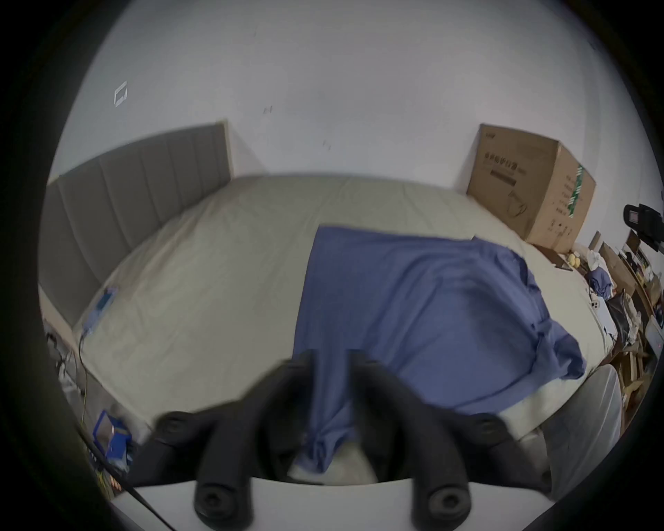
The distance from the camera to point (259, 174) comes out to 106.1 cm.
Straight-line distance, point (259, 174) to point (185, 173): 50.9 cm.
Of point (246, 208) and point (424, 268), the one sitting further away is point (246, 208).
The estimated distance from point (246, 208) to point (287, 276) is 39.3 cm.
From the lens, point (350, 134) is about 91.4 cm away.
Measured point to point, point (378, 180) and point (350, 134) are 30.4 cm apart.
The depth of point (185, 173) is 61.4 cm.
